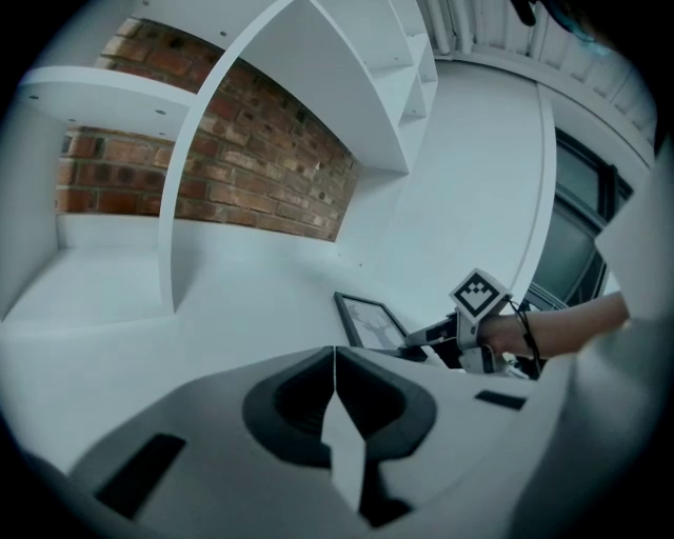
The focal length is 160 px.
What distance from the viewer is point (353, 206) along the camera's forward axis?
75.8 centimetres

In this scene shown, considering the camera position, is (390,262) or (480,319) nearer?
(480,319)

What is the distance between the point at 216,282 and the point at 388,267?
0.636 m

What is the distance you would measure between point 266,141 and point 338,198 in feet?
1.556

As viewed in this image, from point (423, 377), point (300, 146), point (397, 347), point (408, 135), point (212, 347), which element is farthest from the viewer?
point (408, 135)

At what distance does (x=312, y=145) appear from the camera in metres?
0.531

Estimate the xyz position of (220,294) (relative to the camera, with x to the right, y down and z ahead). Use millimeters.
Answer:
(-194, 41, 233)

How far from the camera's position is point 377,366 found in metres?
0.075

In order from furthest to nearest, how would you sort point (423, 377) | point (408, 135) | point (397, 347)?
point (408, 135)
point (397, 347)
point (423, 377)

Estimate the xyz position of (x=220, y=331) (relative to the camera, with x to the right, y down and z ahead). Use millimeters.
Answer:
(-147, 78, 170)

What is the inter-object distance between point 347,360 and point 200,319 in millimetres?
203

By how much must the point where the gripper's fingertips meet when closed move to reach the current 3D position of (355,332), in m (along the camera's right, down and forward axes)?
(0.027, 0.056, 0.157)

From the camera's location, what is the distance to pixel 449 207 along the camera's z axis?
54.7 cm

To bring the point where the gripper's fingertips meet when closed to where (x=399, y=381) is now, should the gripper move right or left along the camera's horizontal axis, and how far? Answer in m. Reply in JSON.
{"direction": "right", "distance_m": 0.021}

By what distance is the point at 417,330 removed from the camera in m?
0.375

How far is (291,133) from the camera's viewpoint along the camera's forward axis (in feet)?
1.443

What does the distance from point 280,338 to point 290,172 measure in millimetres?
566

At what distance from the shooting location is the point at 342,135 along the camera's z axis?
19.13 inches

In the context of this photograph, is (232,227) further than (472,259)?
No

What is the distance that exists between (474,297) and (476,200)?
1.917 feet

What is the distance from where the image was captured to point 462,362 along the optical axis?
18.8cm

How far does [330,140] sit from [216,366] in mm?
809

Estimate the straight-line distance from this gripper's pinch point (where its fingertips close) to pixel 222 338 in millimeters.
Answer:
158

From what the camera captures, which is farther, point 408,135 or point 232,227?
point 408,135

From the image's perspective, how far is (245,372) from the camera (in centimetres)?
6.3

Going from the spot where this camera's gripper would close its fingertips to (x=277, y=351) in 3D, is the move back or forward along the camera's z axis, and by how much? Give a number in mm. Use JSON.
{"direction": "forward", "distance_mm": 73}

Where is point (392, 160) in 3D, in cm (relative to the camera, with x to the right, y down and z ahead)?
(22.9, -44.3, 54.7)
